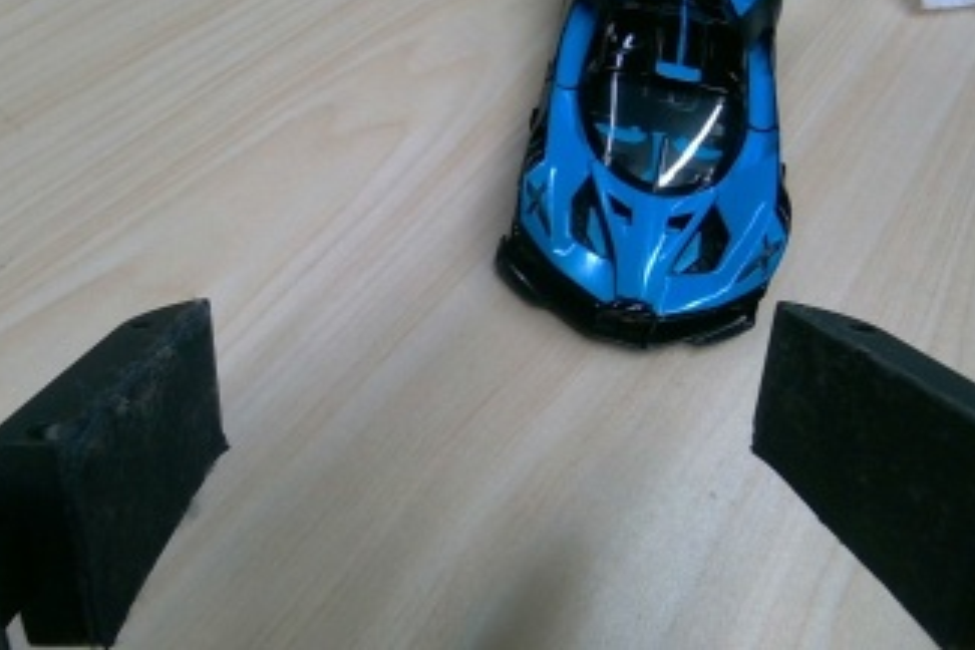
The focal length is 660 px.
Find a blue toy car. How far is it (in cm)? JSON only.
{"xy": [639, 248], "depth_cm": 15.6}
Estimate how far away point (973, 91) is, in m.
0.222
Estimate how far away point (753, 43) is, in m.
0.187
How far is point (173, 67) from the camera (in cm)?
20.8
